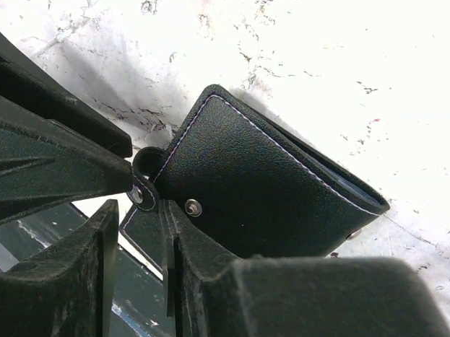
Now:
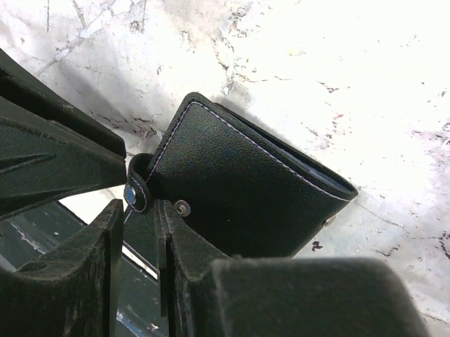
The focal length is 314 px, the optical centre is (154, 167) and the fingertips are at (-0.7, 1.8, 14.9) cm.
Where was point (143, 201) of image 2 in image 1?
[150, 200]
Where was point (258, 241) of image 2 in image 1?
[273, 249]
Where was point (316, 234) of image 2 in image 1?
[337, 247]
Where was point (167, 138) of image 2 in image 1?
[182, 133]
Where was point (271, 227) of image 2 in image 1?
[289, 238]
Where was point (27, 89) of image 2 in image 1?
[25, 77]
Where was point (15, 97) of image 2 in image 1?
[11, 87]
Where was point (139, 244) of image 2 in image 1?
[144, 241]
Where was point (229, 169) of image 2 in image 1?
[247, 171]
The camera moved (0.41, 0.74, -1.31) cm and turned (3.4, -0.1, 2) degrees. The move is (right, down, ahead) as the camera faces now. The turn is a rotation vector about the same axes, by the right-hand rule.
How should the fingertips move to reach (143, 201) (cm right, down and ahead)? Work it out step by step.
Same point in image 1: (150, 200)
Lens distortion: small
Corrected for the turn = (150, 200) rotated by (-3.4, 0.1, -2) degrees = (152, 219)
Shift in y = 219 - 201 = 18 px
Pixels from centre = 219 - 167 = 52 px
Depth = (focal length * move down - pixels from centre * move ahead) / shift = (314 * 0.74 - 52 * (-1.31)) / 18 = (232.36 - (-68.12)) / 18 = 300.48 / 18 = 16.7 cm
Right of the camera = (x - centre x) * depth / focal length = (143 - 154) * 16.7 / 314 = -0.6 cm
Down from the camera = (y - centre y) * depth / focal length = (201 - 167) * 16.7 / 314 = 1.8 cm
From the fingertips = (right, down, depth) - fingertips = (-0.6, 1.8, 16.7) - (-0.7, 1.8, 14.9) = (0.1, 0.0, 1.8) cm
If I closed now, would that point be between the fingertips? maybe
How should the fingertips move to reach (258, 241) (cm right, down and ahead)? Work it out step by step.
Same point in image 1: (273, 249)
Lens distortion: small
Corrected for the turn = (273, 249) rotated by (-3.4, 0.1, -2) degrees = (279, 265)
Shift in y = 265 - 241 = 24 px
Pixels from centre = 265 - 167 = 98 px
Depth = (focal length * move down - pixels from centre * move ahead) / shift = (314 * 0.74 - 98 * (-1.31)) / 24 = (232.36 - (-128.38)) / 24 = 360.74 / 24 = 15.0 cm
Right of the camera = (x - centre x) * depth / focal length = (258 - 154) * 15.0 / 314 = 5.0 cm
Down from the camera = (y - centre y) * depth / focal length = (241 - 167) * 15.0 / 314 = 3.5 cm
From the fingertips = (right, down, depth) - fingertips = (5.0, 3.5, 15.0) - (-0.7, 1.8, 14.9) = (5.7, 1.7, 0.1) cm
If I closed now, would that point be between the fingertips? no
